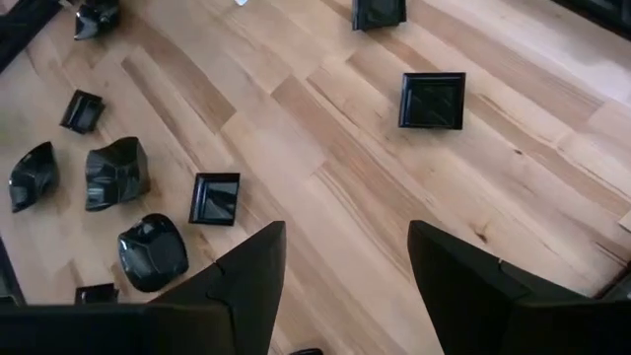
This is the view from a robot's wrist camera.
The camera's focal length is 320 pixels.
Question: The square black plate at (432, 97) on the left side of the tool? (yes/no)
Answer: no

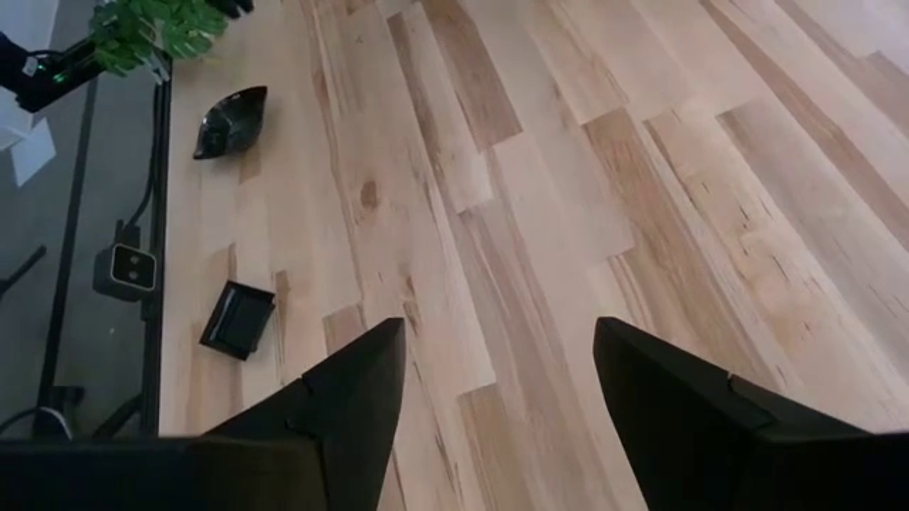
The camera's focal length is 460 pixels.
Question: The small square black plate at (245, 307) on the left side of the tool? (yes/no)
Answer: yes

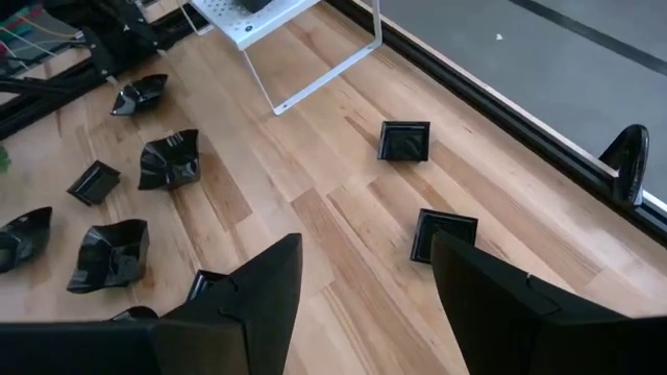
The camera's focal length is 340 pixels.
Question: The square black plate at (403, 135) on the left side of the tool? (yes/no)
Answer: no

